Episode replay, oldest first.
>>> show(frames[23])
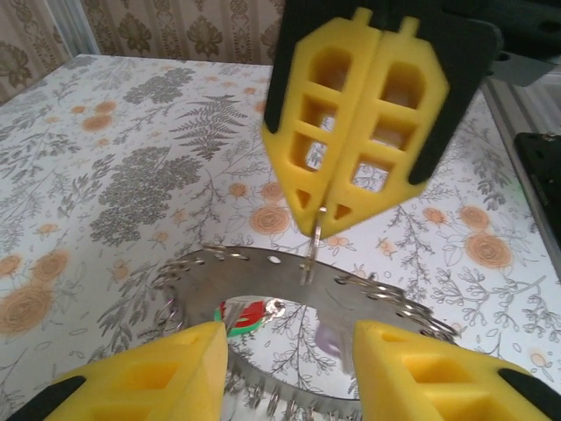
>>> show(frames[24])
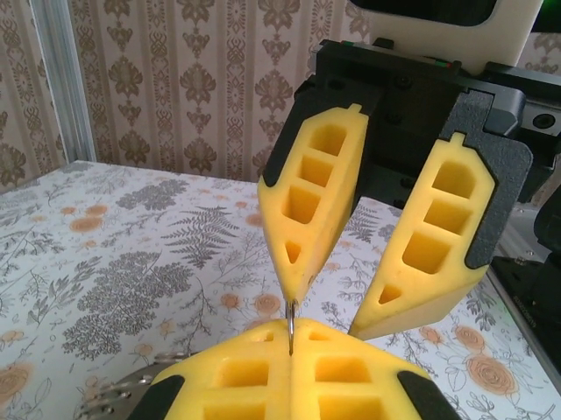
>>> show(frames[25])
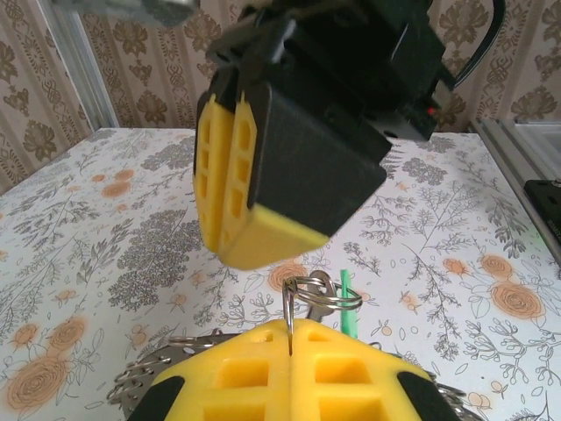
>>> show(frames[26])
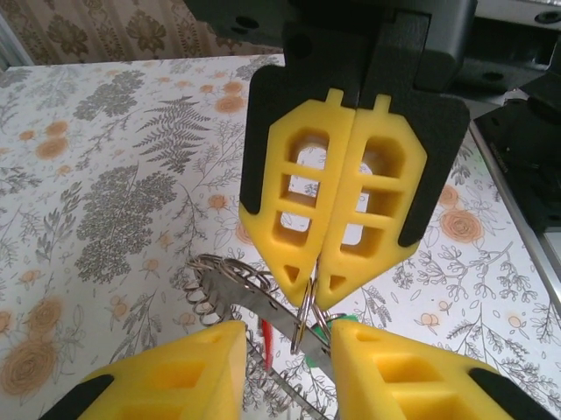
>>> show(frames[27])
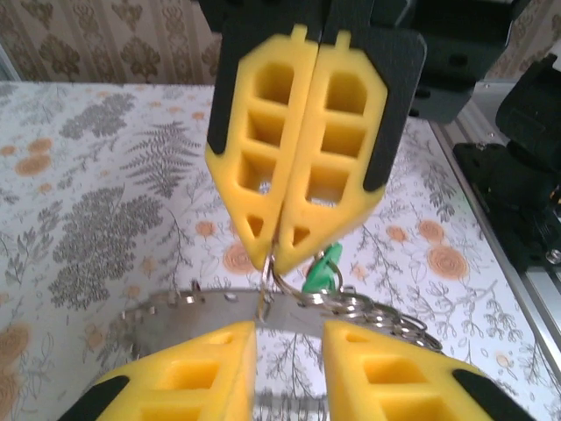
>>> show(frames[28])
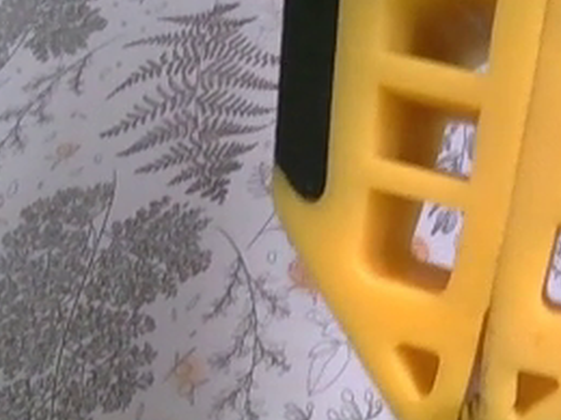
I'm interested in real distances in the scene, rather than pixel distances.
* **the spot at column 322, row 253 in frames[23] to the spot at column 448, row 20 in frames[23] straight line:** 24.7cm
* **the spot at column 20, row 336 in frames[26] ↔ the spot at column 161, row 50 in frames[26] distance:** 51.1cm
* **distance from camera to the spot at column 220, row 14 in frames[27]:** 11.4cm
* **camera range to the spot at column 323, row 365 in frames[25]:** 7.1cm
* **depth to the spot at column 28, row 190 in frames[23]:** 37.6cm
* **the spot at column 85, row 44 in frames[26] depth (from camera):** 60.6cm
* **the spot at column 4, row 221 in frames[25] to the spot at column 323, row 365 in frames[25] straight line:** 52.7cm
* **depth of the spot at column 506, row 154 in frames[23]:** 40.1cm
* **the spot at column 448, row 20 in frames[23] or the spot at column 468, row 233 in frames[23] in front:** the spot at column 448, row 20 in frames[23]
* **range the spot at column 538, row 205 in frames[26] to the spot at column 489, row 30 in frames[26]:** 31.0cm
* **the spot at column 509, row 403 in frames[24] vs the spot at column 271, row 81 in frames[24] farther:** the spot at column 271, row 81 in frames[24]
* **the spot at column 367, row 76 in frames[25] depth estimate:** 10.9cm
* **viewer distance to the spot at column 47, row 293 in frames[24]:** 34.3cm
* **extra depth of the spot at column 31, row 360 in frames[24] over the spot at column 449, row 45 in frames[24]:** 15.2cm
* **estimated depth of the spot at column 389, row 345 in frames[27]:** 7.4cm
